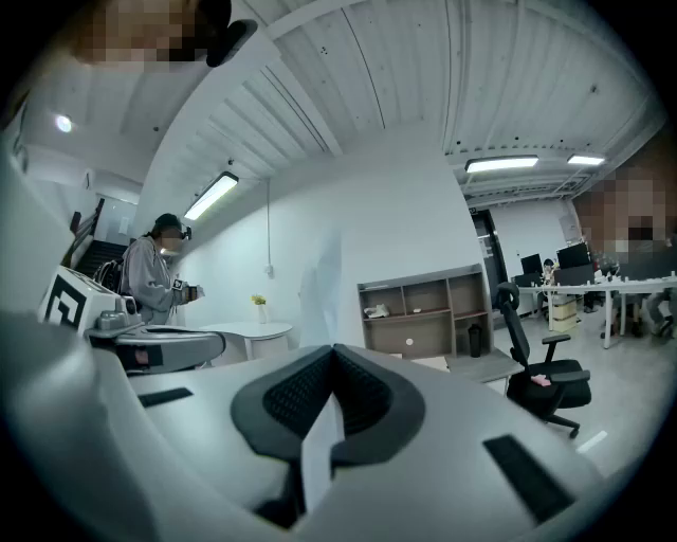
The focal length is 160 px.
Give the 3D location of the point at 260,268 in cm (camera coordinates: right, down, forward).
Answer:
(-86.9, 0.7, 164.5)

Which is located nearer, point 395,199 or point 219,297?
point 395,199

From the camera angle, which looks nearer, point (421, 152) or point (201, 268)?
point (421, 152)

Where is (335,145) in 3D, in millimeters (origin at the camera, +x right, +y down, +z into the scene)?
(-40, -1143, 1284)

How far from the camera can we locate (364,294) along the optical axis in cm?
120.6

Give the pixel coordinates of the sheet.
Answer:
[317, 450]

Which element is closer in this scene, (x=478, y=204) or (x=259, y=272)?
(x=259, y=272)

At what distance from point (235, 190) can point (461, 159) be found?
2.99 metres

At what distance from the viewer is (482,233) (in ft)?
8.25

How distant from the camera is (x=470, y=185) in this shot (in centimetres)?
198.9

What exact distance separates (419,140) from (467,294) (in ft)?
4.43

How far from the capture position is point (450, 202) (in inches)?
39.74

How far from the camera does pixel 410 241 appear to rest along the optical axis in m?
1.10

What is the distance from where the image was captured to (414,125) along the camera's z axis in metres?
1.15

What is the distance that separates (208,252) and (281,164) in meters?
1.80

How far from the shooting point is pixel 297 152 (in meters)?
1.51

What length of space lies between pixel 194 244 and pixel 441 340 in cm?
398.1

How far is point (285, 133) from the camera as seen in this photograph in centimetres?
123.9
